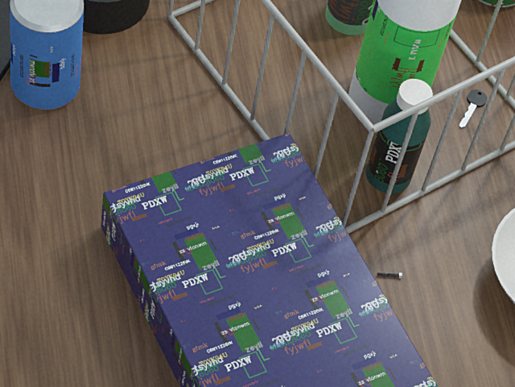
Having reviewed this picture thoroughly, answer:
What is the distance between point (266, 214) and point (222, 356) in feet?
0.492

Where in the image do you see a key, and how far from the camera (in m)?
(474, 103), 1.567 m

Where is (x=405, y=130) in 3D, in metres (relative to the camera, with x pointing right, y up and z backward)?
(0.133, 0.057, -1.419)

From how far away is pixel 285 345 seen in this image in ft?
4.345

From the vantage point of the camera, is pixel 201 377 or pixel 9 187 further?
pixel 9 187

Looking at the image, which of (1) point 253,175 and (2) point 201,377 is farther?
(1) point 253,175

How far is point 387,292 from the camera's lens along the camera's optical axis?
56.45 inches

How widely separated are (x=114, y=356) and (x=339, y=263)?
0.211m

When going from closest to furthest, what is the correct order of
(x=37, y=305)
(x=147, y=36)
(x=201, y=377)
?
1. (x=201, y=377)
2. (x=37, y=305)
3. (x=147, y=36)

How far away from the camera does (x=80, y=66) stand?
148.5 centimetres

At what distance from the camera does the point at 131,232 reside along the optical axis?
136.8 cm

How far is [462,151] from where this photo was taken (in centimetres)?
153.5

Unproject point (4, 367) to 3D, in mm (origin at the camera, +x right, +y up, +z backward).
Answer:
(-216, -148, -1344)

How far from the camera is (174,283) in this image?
52.95 inches

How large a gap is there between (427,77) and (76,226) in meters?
0.356

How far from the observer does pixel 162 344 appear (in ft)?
4.467

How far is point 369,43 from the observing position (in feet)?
4.816

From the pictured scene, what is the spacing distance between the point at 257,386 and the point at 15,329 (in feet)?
0.734
